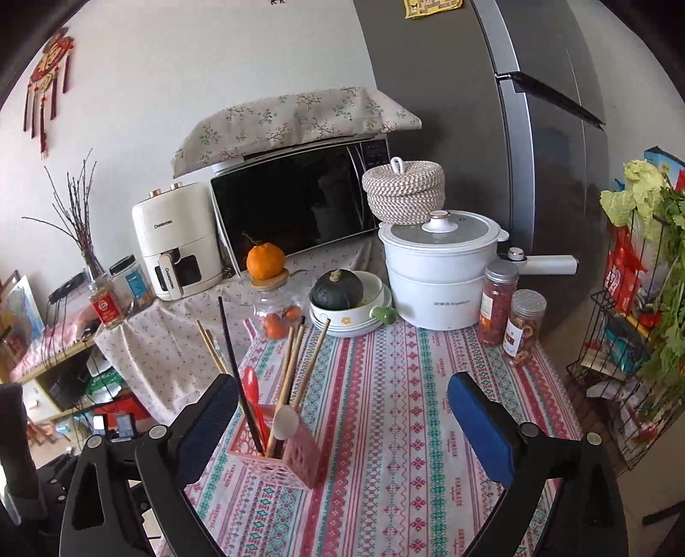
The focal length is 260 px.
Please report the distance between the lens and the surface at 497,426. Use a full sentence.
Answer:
The surface at 497,426 appears at a camera distance of 6.8 cm.
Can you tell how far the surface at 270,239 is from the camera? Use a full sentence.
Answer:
The estimated depth of the surface at 270,239 from the camera is 59.6 cm.
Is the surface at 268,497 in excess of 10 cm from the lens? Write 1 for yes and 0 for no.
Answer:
1
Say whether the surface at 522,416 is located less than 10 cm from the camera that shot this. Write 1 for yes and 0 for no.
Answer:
0
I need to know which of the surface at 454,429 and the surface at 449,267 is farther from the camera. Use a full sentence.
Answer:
Given the surface at 454,429 and the surface at 449,267, the farther one from the lens is the surface at 449,267.
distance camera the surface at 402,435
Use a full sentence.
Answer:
Seen from the camera, the surface at 402,435 lies at a depth of 32.0 cm.
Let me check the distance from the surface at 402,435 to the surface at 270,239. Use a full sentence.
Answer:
Measured point to point, the surface at 402,435 and the surface at 270,239 are 49.8 cm apart.
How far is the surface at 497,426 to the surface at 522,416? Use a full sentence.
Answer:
From the surface at 497,426 to the surface at 522,416 it is 32.2 cm.
